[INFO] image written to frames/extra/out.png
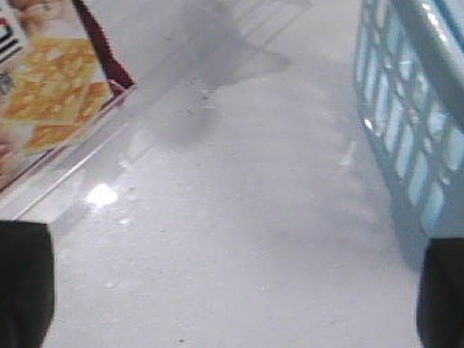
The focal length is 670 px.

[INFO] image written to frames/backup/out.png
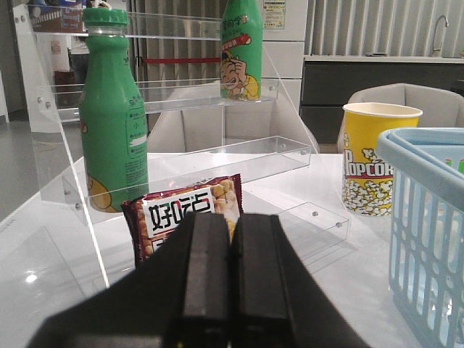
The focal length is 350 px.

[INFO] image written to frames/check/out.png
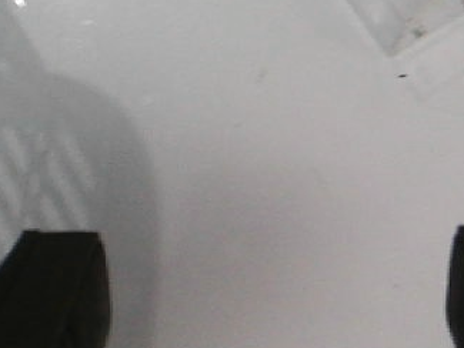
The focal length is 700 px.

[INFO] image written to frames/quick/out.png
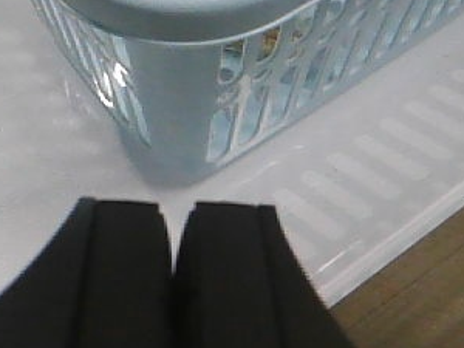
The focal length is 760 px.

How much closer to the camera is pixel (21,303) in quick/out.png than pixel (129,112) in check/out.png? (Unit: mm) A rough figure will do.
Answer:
262 mm
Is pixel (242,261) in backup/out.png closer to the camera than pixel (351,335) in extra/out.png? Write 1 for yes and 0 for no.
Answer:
1
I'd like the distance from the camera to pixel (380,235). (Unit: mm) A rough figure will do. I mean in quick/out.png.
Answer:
400 mm
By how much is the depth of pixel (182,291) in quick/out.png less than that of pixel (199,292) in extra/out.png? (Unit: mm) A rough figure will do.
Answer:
293 mm
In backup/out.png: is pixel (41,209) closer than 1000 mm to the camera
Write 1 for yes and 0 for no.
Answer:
1
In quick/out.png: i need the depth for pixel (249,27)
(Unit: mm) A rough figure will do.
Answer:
247 mm
